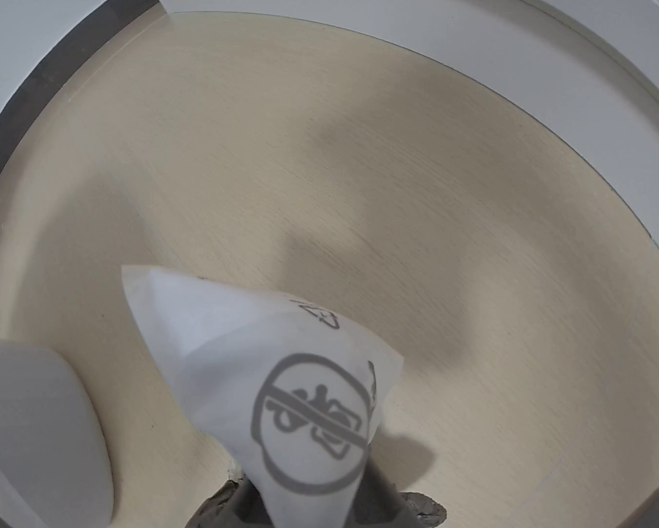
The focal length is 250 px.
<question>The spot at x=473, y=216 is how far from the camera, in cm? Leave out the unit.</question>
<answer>14.0</answer>
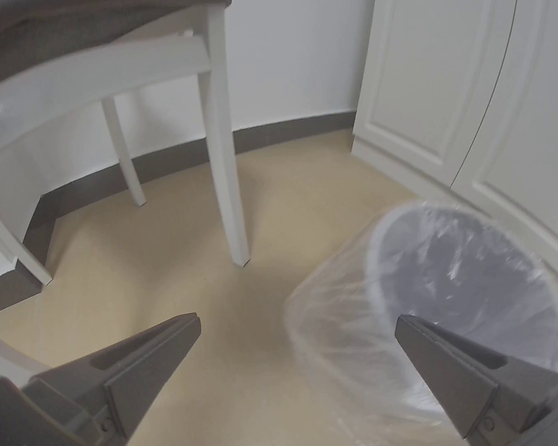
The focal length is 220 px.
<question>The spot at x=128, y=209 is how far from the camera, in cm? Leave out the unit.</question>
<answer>54.9</answer>
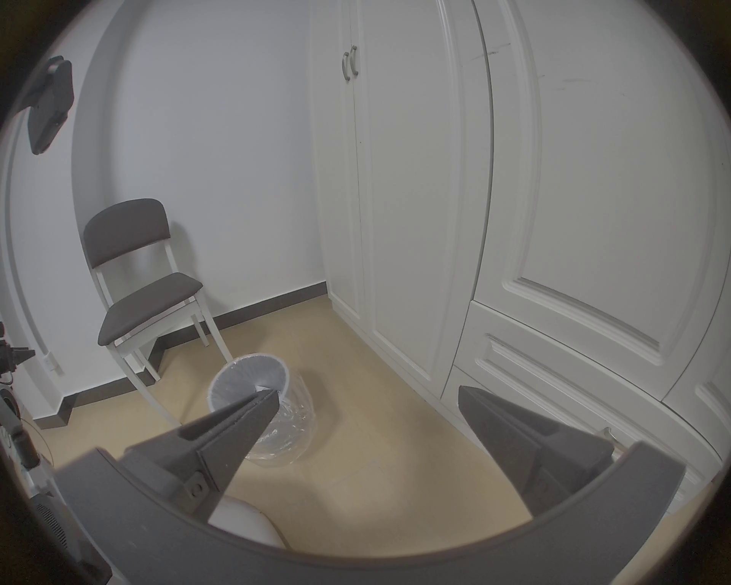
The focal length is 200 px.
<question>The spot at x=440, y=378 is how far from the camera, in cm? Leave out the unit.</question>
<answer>50.1</answer>
